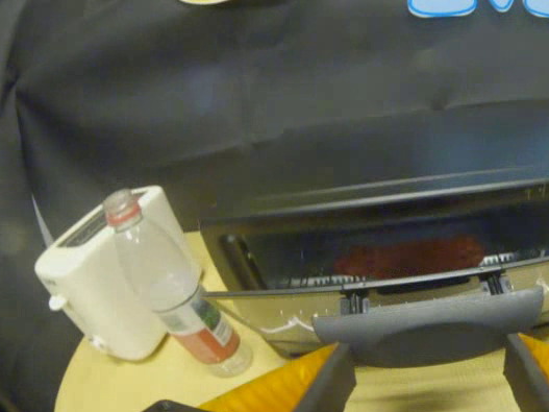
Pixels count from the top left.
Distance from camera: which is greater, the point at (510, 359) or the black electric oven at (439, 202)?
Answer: the black electric oven at (439, 202)
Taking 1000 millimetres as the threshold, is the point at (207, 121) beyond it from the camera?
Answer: nope
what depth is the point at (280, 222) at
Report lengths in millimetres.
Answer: approximately 221 millimetres
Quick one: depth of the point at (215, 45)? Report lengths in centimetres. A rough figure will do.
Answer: approximately 51 centimetres
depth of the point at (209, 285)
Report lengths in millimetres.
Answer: approximately 520 millimetres
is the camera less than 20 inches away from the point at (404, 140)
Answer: yep
